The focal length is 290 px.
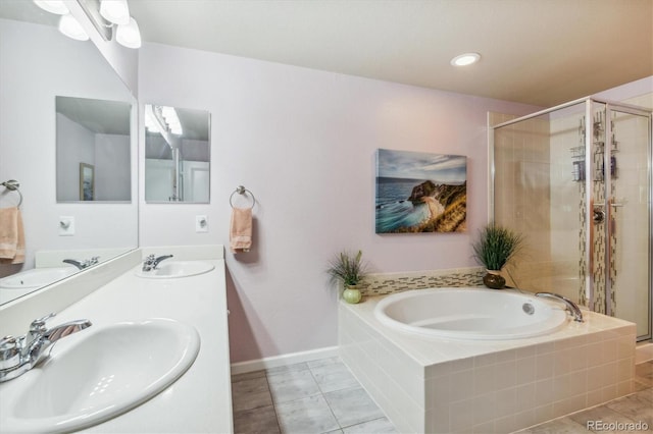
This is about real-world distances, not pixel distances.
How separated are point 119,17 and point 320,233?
1.74m

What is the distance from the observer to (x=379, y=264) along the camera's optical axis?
2469 millimetres

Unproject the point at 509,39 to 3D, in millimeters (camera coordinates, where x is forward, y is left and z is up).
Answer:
(1867, -1199, 1165)

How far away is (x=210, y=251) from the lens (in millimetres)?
2012

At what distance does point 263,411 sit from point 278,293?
755 mm

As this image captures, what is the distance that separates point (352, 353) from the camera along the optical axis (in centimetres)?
211

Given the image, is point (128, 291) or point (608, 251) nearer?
point (128, 291)

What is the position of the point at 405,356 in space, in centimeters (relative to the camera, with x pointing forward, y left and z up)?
(146, -41, -72)

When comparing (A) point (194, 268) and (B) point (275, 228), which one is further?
(B) point (275, 228)

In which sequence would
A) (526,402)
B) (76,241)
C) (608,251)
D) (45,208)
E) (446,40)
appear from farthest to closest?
1. (608,251)
2. (446,40)
3. (526,402)
4. (76,241)
5. (45,208)

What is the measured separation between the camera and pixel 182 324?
0.86 m

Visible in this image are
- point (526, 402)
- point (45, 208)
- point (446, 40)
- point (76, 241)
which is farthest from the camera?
point (446, 40)

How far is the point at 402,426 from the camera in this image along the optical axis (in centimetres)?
151

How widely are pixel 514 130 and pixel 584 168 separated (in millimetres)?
688

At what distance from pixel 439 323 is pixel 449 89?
2077 mm

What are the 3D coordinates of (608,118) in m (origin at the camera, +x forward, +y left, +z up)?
(2.26, -2.23, 0.78)

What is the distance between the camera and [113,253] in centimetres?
153

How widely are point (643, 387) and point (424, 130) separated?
237 centimetres

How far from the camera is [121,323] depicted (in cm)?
87

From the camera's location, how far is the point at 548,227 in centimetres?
281

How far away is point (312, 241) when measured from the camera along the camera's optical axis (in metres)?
2.29

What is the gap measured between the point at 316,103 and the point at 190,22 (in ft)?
3.17

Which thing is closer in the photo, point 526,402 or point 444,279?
point 526,402
